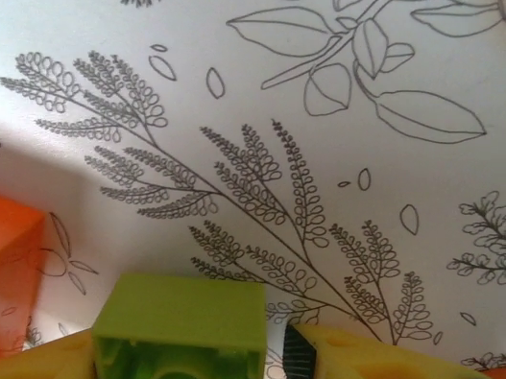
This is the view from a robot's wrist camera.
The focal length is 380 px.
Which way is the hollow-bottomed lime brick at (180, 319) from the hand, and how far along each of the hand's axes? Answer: Should be 6 millimetres to the left, 19 millimetres up and 13 millimetres back.
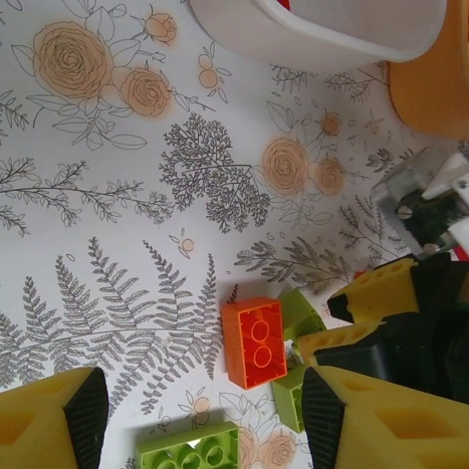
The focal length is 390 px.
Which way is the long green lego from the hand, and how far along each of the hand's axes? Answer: Should be 6 millimetres to the left, 137 millimetres down and 79 millimetres forward.
